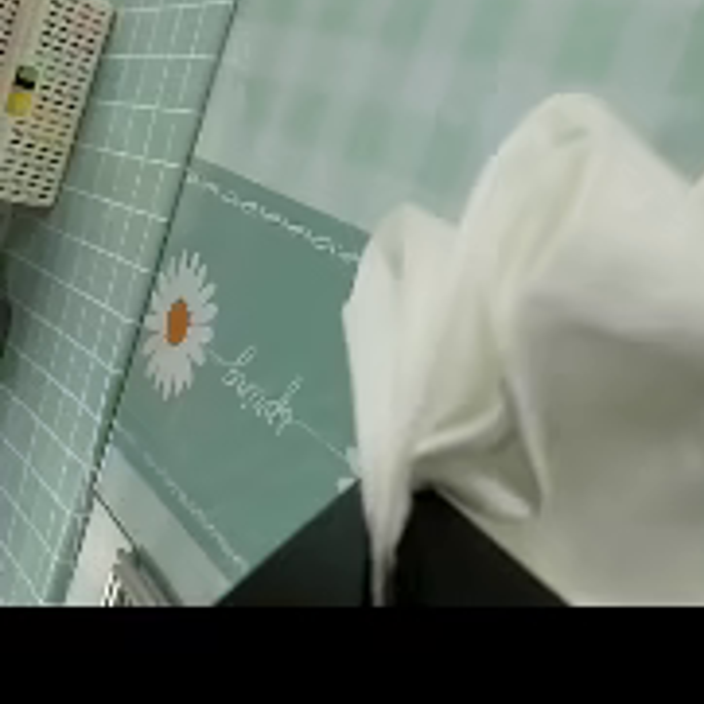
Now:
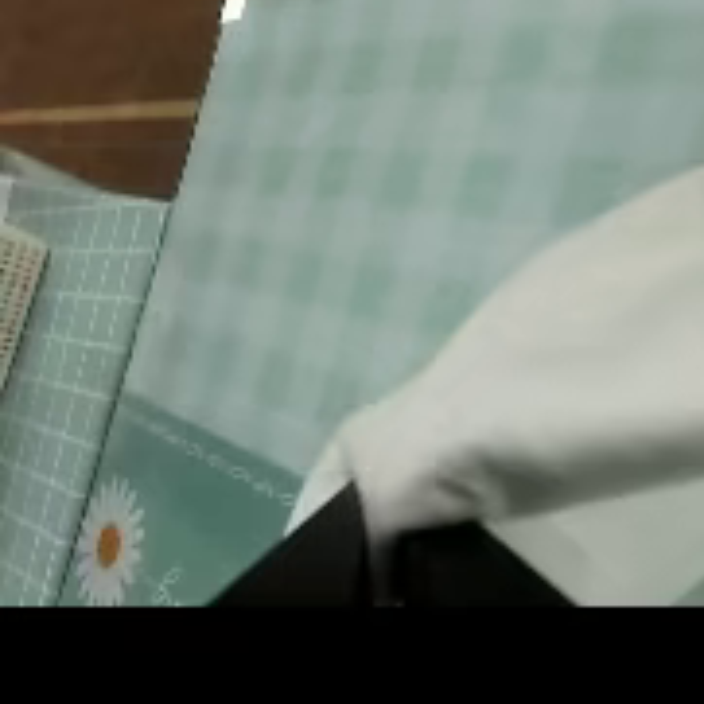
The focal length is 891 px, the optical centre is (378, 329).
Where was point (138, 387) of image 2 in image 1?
[208, 153]
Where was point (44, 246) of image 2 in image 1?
[110, 7]
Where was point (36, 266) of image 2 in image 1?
[102, 27]
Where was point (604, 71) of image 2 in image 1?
out of view
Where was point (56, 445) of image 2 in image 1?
[122, 220]
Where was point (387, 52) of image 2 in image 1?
out of view
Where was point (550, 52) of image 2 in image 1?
out of view
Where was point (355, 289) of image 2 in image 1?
[469, 26]
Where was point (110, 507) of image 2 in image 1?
[180, 283]
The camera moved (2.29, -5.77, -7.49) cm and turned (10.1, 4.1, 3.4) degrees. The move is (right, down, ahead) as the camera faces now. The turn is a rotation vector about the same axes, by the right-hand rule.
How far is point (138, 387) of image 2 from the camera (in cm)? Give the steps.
Same point in image 1: (208, 153)
Lens distortion: small
Corrected for the turn = (208, 153) rotated by (-10.1, -4.1, -3.4) degrees = (139, 323)
Disparity in y = 323 - 387 = -64 px
Pixels from centre = 323 - 329 = -6 px
Depth = (focal length · move down - pixels from centre · move ahead) / disparity = (891 · (-5.77) - (-6) · (-7.49)) / (-64) = (-5141.07 - 44.94) / (-64) = -5186.01 / (-64) = 81.0 cm
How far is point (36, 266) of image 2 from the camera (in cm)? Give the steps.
Same point in image 1: (102, 27)
Lens distortion: small
Corrected for the turn = (102, 27) rotated by (-10.1, -4.1, -3.4) degrees = (31, 207)
Disparity in y = 207 - 266 = -59 px
Pixels from centre = 207 - 329 = -122 px
Depth = (focal length · move down - pixels from centre · move ahead) / disparity = (891 · (-5.77) - (-122) · (-7.49)) / (-59) = (-5141.07 - 913.78) / (-59) = -6054.85 / (-59) = 102.6 cm
